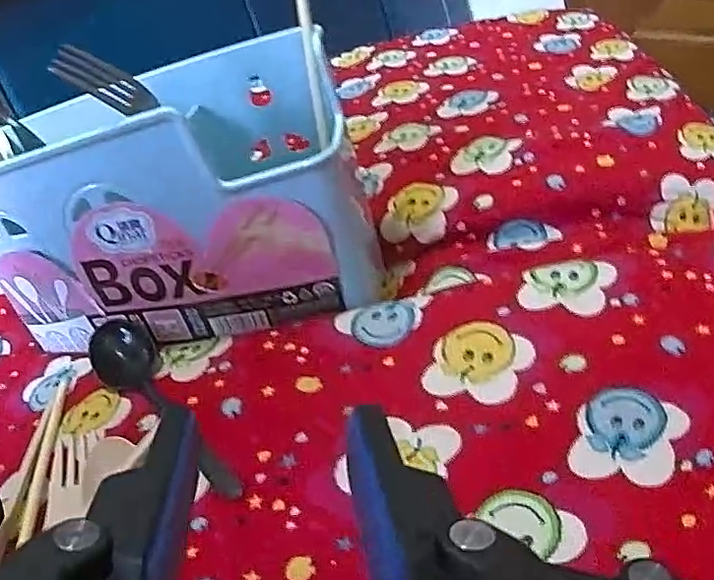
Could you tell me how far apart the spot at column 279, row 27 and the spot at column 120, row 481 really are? 1098 mm
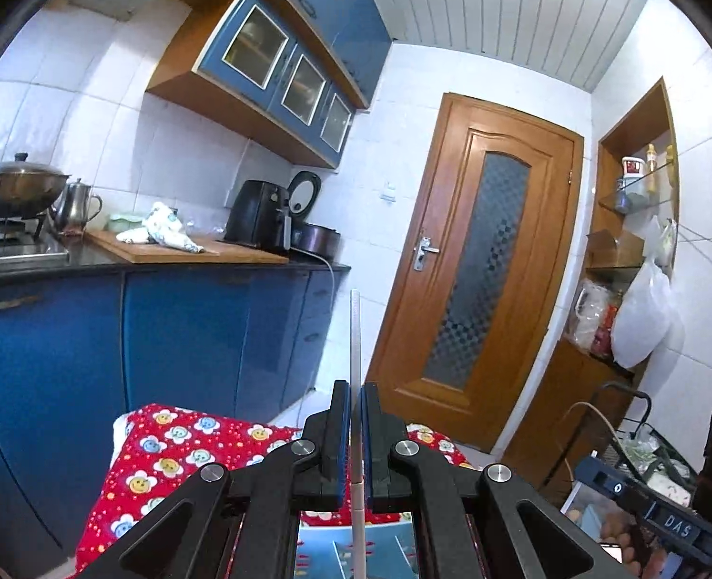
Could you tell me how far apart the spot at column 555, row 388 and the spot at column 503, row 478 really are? 1374 mm
